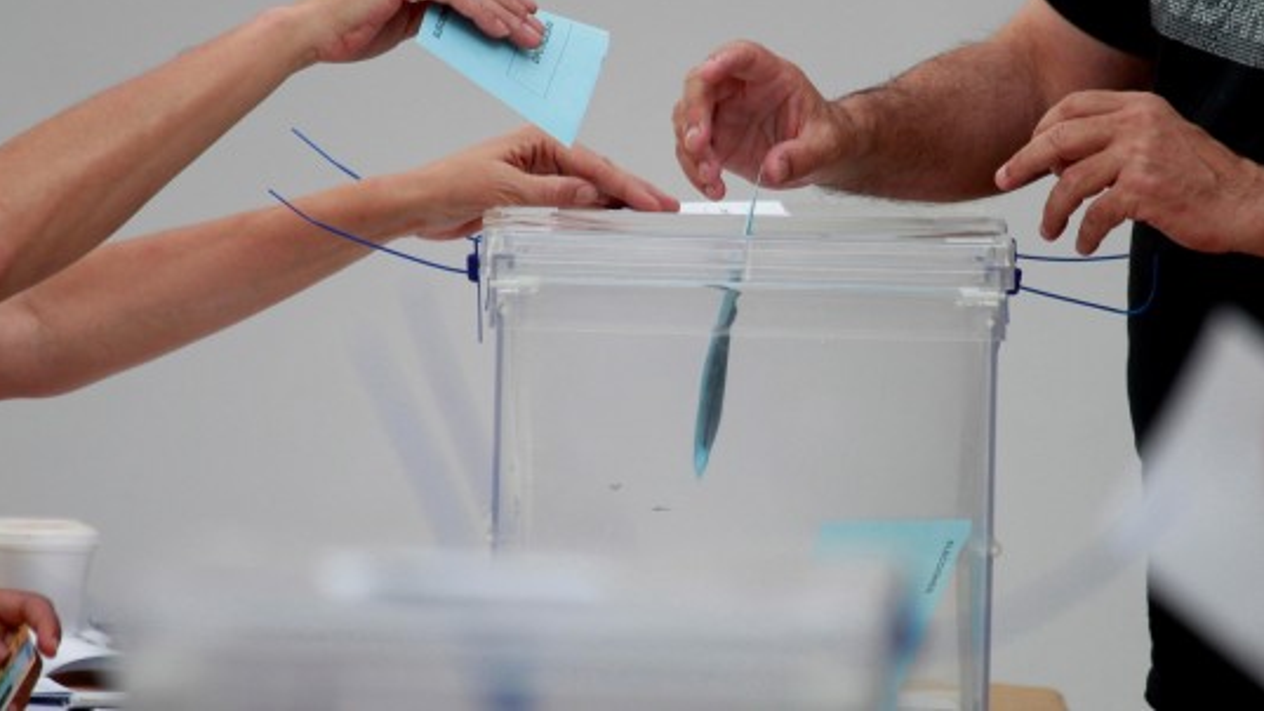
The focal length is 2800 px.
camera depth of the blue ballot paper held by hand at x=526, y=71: 1.73 meters.
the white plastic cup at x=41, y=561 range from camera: 1.97 meters.
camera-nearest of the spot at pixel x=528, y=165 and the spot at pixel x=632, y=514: The spot at pixel x=632, y=514.
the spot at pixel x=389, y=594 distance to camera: 1.18 meters.
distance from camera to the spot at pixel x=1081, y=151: 1.68 meters.
